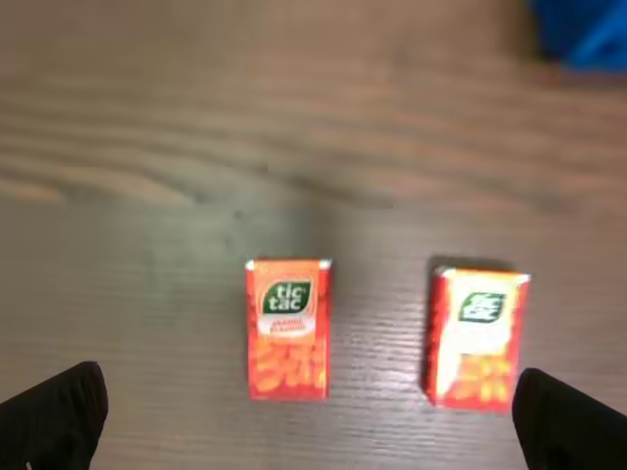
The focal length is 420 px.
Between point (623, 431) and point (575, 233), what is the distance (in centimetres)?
15.3

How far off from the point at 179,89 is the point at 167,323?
0.362ft

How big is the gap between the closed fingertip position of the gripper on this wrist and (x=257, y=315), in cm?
9.5

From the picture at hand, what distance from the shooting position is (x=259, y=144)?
197 mm

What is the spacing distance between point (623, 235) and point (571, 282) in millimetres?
32

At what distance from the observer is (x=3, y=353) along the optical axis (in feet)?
0.65

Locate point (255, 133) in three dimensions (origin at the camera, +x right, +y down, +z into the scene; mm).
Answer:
(-27, -47, 196)

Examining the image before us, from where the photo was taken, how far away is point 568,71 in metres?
0.20

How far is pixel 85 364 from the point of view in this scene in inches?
3.65

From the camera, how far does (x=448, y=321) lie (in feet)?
0.62

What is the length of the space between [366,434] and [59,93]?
0.715 ft

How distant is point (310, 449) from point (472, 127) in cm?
17.1

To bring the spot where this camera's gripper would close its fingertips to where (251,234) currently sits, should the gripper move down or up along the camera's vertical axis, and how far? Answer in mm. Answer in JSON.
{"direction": "up", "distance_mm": 36}

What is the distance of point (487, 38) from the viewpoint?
0.644 feet

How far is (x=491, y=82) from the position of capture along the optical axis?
0.646 ft

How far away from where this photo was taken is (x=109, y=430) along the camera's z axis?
202 mm

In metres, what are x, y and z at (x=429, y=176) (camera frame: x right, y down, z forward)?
(0.054, -0.027, 0.198)

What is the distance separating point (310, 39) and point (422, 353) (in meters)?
0.16

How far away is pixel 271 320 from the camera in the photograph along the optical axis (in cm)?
18.9

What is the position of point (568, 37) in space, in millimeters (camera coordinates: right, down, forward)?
(97, -76, 164)

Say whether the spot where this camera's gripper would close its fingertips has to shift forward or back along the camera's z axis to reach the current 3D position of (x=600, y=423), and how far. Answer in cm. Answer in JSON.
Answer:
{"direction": "back", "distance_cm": 2.4}

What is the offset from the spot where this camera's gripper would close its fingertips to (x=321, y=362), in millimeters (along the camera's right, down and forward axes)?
(6, 22, 95)
